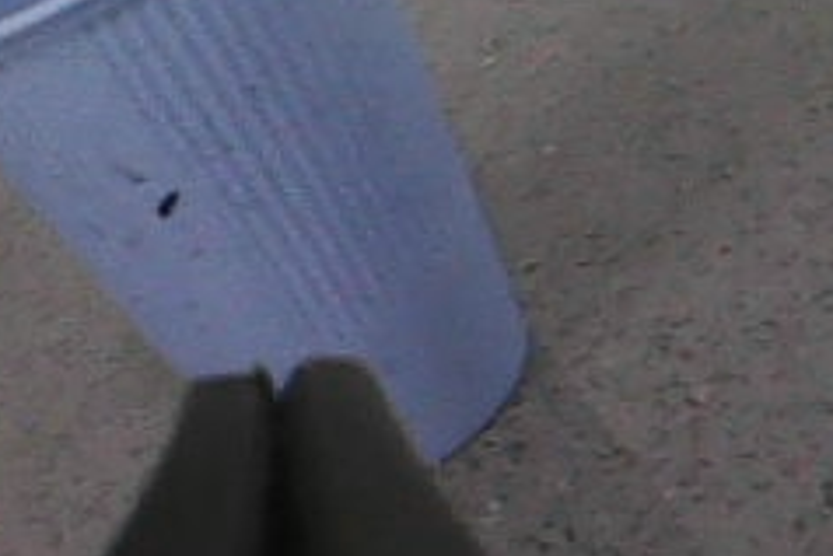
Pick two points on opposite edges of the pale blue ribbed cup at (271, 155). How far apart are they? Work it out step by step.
Actual size ≈ 6.6 cm
Edges: (71, 244), (432, 85)
Size in the image = √((432 - 71)² + (244 - 85)²) = 394 px
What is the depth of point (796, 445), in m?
0.26
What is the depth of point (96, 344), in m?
0.41
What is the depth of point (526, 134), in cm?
39.0
